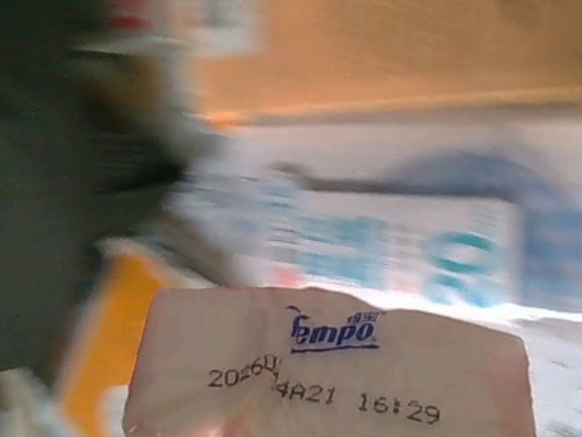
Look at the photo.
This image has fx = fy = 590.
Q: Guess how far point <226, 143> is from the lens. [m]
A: The depth is 0.279 m.
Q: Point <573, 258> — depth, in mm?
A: About 204 mm from the camera.
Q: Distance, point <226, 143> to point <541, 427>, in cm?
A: They're about 18.0 cm apart.
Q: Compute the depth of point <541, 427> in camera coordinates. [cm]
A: About 21.7 cm from the camera.
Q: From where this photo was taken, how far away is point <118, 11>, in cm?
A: Close to 26.0 cm.
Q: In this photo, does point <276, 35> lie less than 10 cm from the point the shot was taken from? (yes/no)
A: no
